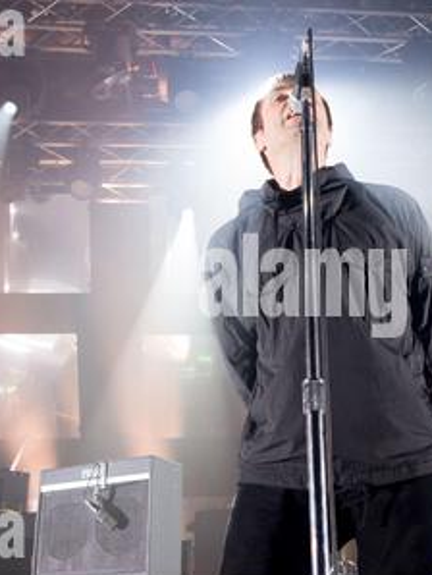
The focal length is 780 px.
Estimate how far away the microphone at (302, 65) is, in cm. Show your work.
Edge pixels: (309, 27), (298, 112)
Physical size across the line of sight ≈ 23.4 cm
Apparent size = √((309 - 298)² + (112 - 27)²) = 86 px
Distance = focal length · physical size / apparent size = 780 · 23.4 / 86 = 212.2 cm
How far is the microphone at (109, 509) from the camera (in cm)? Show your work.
Edge pixels: (101, 488), (123, 530)
Physical size across the line of sight ≈ 28.2 cm
Apparent size = √((123 - 101)² + (530 - 488)²) = 47 px
Distance = focal length · physical size / apparent size = 780 · 28.2 / 47 = 468.0 cm
